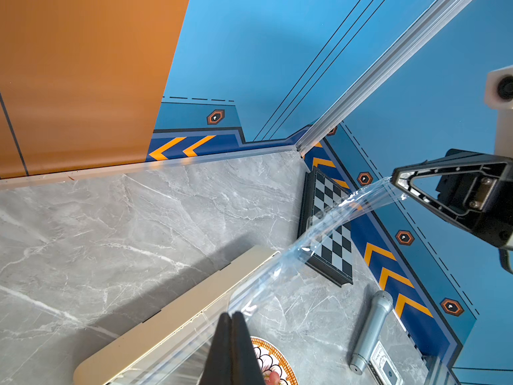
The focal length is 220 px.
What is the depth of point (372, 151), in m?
0.697
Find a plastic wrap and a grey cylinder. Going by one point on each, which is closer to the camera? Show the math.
Plastic wrap: pixel (178, 376), depth ≈ 33.6 cm
Grey cylinder: pixel (383, 301), depth ≈ 58.4 cm
Comparison: 33.6 < 58.4
Closer: plastic wrap
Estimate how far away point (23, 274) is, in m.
0.312
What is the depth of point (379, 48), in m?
0.575
